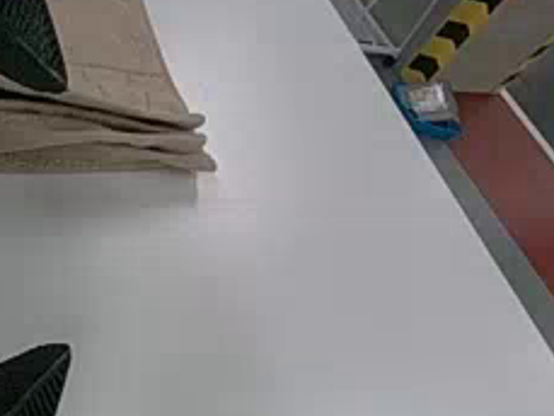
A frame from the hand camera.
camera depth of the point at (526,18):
234.6 cm
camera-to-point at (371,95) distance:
50.9 cm
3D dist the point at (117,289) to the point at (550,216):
254.5 cm
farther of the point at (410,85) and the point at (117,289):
the point at (410,85)
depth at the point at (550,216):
242.7 cm
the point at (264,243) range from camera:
33.6 cm
